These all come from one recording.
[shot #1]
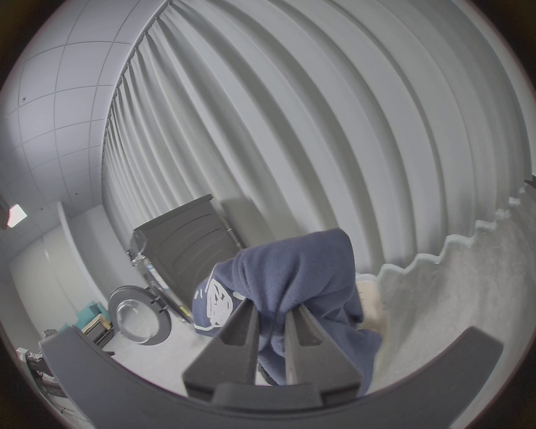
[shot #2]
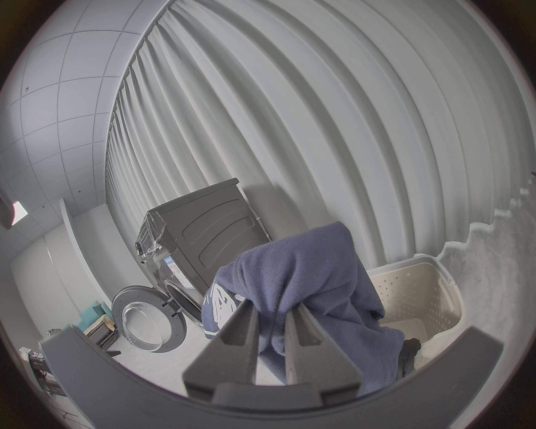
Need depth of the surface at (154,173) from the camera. 1.067 metres
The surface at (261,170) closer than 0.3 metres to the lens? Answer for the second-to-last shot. No
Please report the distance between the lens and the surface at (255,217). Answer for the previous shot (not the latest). 0.871 metres
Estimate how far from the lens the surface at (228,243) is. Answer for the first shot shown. 0.698 metres
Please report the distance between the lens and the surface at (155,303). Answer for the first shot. 0.654 metres
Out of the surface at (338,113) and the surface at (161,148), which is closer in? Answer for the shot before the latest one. The surface at (338,113)
